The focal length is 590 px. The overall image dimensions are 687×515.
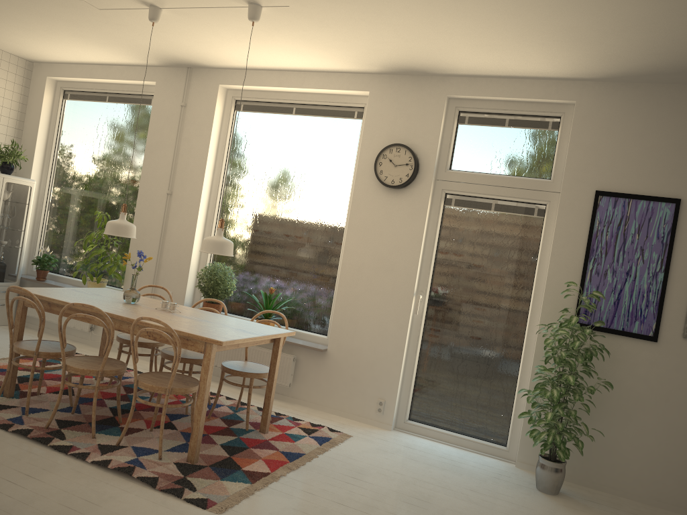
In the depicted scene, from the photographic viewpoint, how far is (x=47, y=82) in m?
6.62

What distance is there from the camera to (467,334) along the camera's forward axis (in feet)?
15.5

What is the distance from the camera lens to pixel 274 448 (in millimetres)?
3943

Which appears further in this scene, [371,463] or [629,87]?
[629,87]

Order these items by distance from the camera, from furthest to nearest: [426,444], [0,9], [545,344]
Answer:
[0,9]
[426,444]
[545,344]

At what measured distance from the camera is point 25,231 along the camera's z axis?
6403 millimetres

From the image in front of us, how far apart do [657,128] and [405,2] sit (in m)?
2.04

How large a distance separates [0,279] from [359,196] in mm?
3985

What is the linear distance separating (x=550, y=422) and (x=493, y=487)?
574 millimetres

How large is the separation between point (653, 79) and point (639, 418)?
2350 millimetres

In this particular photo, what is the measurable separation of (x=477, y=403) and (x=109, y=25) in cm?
427

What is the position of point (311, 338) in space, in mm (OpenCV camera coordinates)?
(-283, 764, 5293)

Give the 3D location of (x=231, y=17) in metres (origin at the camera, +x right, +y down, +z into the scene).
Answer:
(-0.80, -1.69, 4.25)

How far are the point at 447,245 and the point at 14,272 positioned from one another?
463 cm

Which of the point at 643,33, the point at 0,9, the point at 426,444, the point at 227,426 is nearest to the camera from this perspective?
the point at 643,33

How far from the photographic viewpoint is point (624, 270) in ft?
13.8

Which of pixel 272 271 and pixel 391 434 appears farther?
pixel 272 271

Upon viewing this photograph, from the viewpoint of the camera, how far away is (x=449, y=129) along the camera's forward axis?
485 centimetres

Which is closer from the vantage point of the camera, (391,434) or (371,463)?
(371,463)

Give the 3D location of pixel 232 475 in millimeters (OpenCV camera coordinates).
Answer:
(-635, 1274, 3403)

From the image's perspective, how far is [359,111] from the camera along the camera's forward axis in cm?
528

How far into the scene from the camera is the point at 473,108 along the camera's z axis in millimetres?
4785

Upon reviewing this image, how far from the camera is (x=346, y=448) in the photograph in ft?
13.8
